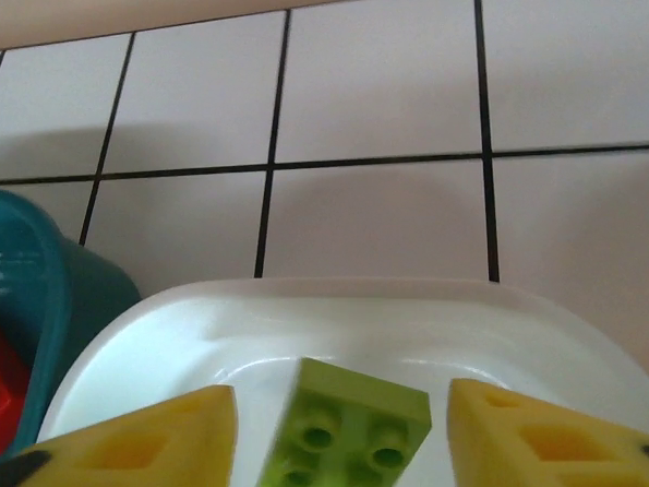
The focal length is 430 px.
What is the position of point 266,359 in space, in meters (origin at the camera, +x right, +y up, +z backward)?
(-0.023, -0.046, -0.171)

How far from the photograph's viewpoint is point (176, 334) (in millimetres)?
135

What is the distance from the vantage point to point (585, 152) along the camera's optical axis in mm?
176

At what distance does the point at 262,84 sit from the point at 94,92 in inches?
4.21

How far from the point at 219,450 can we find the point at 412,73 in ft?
0.609

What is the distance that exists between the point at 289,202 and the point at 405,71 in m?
0.085

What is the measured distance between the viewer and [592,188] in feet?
0.558

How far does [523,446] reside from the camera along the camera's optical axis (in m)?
0.063

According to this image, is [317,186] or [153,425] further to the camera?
[317,186]

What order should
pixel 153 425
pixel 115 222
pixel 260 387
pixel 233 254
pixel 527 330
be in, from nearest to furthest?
1. pixel 153 425
2. pixel 527 330
3. pixel 260 387
4. pixel 233 254
5. pixel 115 222

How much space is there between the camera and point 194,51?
0.246 m

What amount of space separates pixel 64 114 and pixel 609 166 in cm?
28.5

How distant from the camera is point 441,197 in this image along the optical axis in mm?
184

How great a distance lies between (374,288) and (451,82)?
0.132 metres

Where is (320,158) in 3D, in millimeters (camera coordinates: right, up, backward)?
(-2, 40, -204)

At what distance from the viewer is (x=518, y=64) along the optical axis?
0.195 meters

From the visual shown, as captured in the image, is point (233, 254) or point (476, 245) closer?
point (476, 245)

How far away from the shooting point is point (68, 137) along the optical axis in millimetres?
248

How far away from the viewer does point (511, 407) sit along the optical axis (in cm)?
7.5

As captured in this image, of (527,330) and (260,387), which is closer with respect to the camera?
(527,330)

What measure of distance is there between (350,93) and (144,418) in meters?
0.178

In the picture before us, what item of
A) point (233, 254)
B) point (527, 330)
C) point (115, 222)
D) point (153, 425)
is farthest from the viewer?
point (115, 222)

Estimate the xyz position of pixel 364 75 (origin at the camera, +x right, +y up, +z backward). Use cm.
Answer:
(2.0, 8.3, -21.3)
